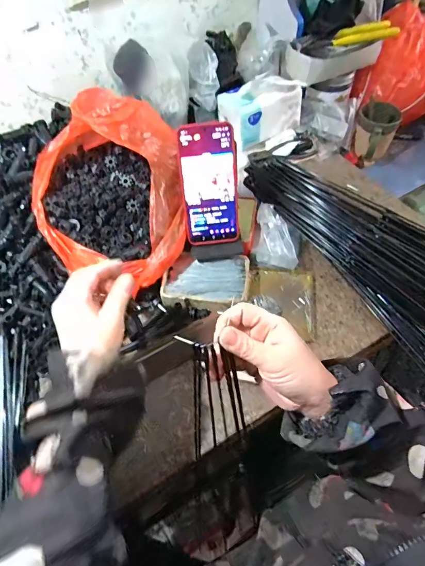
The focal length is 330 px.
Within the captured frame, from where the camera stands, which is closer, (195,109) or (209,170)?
(209,170)

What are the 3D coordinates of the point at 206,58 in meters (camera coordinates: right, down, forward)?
(-0.011, -0.426, 0.634)

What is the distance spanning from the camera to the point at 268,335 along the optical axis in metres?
0.294

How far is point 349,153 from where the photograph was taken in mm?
736

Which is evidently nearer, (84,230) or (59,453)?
(59,453)

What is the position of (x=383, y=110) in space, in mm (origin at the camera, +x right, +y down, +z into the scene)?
(371, -374, 725)

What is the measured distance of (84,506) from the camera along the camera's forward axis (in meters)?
0.276

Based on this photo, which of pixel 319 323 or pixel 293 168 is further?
pixel 293 168

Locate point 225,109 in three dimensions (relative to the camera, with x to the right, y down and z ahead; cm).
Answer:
(2.6, -34.3, 65.8)

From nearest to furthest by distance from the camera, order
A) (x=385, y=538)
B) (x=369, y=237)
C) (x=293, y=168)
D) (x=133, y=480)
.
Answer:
(x=385, y=538) → (x=133, y=480) → (x=369, y=237) → (x=293, y=168)

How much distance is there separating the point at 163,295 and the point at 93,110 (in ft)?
0.957

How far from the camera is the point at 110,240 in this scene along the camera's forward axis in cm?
50.6

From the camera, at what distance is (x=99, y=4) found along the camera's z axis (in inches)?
22.57

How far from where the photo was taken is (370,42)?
26.53 inches

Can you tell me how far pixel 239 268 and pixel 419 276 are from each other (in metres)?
0.256

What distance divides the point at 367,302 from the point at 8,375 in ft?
1.702

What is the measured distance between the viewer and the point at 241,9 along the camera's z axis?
0.685m

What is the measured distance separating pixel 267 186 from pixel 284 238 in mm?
112

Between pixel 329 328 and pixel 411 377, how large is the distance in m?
0.121

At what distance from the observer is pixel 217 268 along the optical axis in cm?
52.1

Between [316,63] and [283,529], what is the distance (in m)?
0.767

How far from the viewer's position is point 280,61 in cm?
72.6

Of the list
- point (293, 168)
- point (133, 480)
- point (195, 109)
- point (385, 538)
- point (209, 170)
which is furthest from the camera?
point (195, 109)
